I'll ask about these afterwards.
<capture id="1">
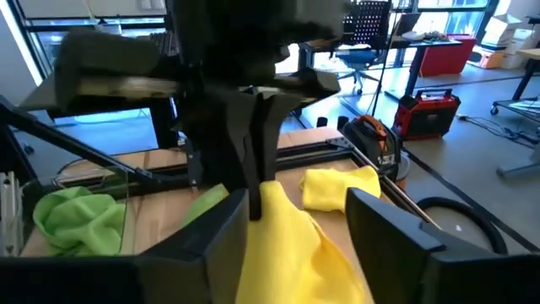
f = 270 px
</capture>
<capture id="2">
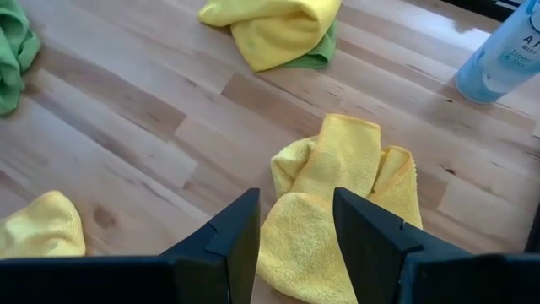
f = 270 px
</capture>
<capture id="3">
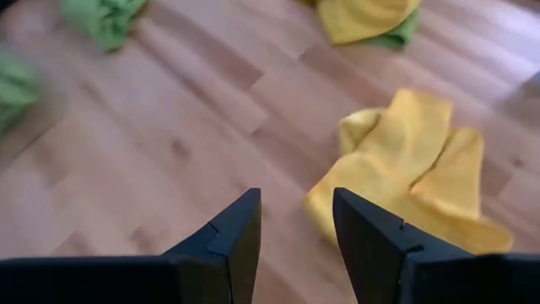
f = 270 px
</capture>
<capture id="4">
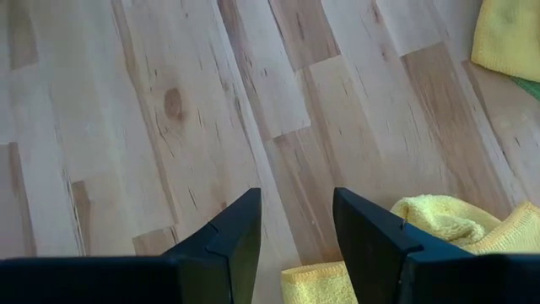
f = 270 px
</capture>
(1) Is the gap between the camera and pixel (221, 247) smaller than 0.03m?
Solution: No.
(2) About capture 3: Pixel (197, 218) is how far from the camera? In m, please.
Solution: 0.32m.
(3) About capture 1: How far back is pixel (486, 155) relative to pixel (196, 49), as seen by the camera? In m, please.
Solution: 2.24m.
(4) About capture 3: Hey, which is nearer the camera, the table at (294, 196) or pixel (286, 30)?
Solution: The table at (294, 196).
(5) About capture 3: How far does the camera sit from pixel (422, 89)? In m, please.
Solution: 0.35m.
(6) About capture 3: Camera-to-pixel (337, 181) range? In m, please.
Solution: 0.30m.
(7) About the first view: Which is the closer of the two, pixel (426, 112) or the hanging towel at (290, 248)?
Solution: The hanging towel at (290, 248).
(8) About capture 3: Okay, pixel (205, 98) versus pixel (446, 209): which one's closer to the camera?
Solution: Pixel (446, 209).
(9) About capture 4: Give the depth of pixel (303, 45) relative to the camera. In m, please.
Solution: 0.24m.
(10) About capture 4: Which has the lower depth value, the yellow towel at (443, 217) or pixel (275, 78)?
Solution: The yellow towel at (443, 217).
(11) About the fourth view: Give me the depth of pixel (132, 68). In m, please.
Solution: 0.25m.
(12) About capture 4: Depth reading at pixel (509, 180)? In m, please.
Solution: 0.21m.
